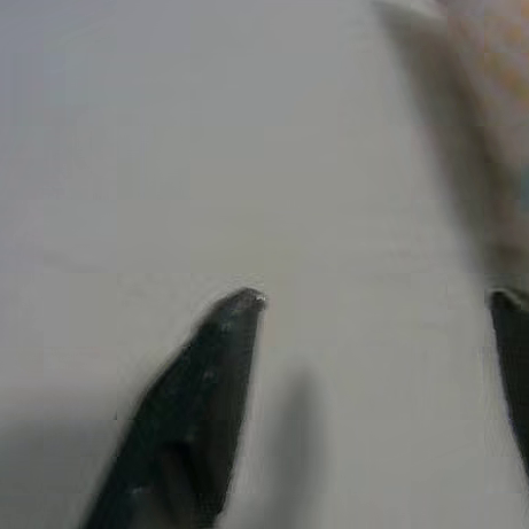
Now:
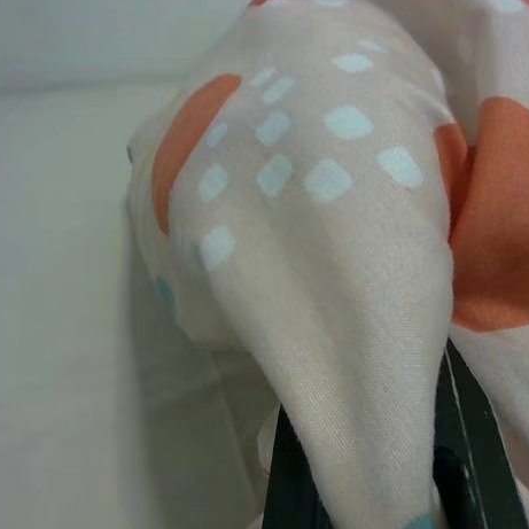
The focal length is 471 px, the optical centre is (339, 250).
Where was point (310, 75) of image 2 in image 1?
out of view
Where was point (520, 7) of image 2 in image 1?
out of view
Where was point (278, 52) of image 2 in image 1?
out of view
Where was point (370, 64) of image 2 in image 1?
out of view
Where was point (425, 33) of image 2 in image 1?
out of view
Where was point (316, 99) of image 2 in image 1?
out of view
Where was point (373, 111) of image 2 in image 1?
out of view
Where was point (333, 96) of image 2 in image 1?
out of view
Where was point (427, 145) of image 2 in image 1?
out of view
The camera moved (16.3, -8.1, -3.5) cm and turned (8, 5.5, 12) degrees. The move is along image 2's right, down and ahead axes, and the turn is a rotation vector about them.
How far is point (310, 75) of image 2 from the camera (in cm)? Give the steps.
Match in image 1: out of view, so can't triangulate
Depth ≈ 9.5 cm
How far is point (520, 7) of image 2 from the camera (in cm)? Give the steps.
Match in image 1: out of view, so can't triangulate
Depth ≈ 10.2 cm
